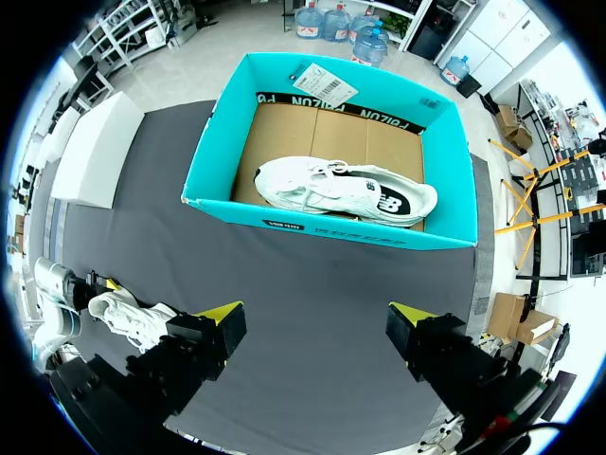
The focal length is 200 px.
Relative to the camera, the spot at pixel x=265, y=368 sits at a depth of 32.2 centimetres.
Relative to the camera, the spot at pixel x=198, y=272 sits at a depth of 33.1 centimetres.
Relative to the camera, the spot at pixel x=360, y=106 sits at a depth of 35.3 centimetres.
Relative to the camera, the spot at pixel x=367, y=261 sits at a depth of 36.4 centimetres.
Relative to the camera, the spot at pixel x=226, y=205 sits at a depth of 20.0 centimetres.
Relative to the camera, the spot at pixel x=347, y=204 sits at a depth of 27.0 centimetres.
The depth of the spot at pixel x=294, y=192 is 28.4 centimetres.
